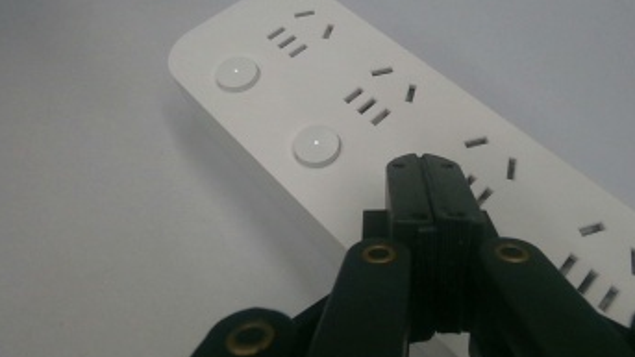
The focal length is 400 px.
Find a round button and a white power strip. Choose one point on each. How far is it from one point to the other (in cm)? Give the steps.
Round button: at (317, 141), depth ≈ 12.7 cm
White power strip: at (323, 102), depth ≈ 13.6 cm
Gap across the image ≈ 1.4 cm
Depth gap = 13.6 − 12.7 = 0.9 cm
Distance = √(gap across the image² + depth gap²) = √(1.4² + 0.9²) = 1.7 cm
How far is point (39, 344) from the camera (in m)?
0.127
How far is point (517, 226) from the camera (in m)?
0.115
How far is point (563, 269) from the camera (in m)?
0.111
